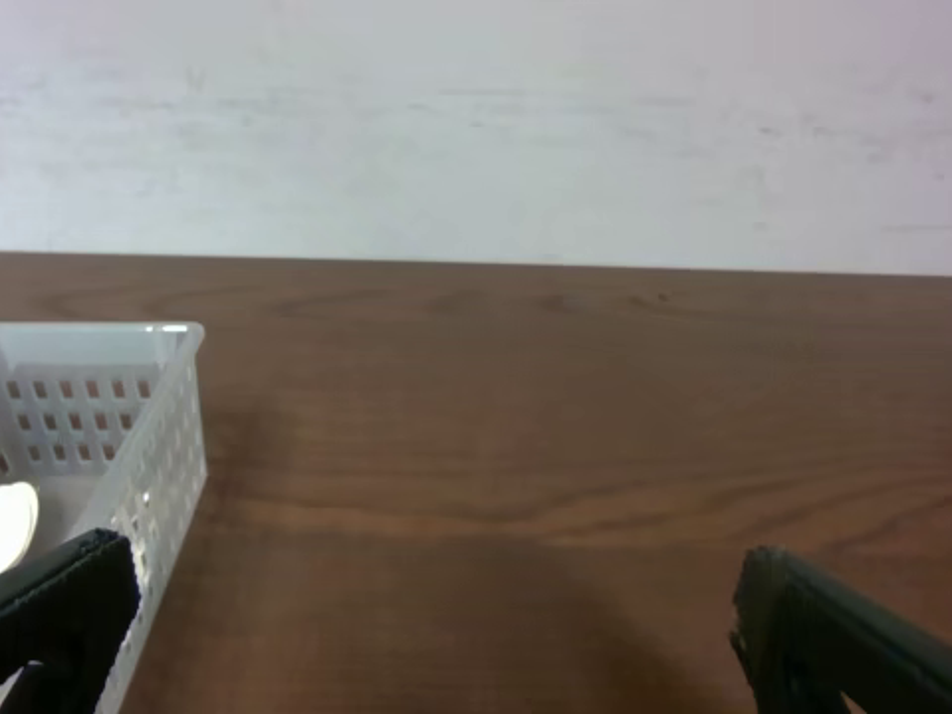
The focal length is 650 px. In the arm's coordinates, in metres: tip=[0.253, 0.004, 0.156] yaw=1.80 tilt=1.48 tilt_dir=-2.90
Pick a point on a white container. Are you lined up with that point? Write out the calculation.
White container: pixel (50, 405)
Going straight down, the gripper lands: below the picture
Gap right in the picture ~ -0.204 m
Gap up in the picture ~ 0.209 m
Picture right, in the arm's axes = (cos(yaw), sin(yaw)) = (cos(1.80), sin(1.80)) = (-0.227, 0.974)
Picture up, in the arm's axes = (-sin(yaw), cos(yaw)) = (-0.974, -0.227)
Move = gap right * picture right + gap up * picture up = -0.204 * (-0.227, 0.974) + 0.209 * (-0.974, -0.227) = (-0.157, -0.246) m
Goal = tip + move = (0.253, 0.004) + (-0.157, -0.246) = (0.096, -0.242) m
Distance to move = sqrt((-0.157)**2 + (-0.246)**2) = 0.292 m
Lined up (within 0.02 m)? 0.292 >= 0.02, so no
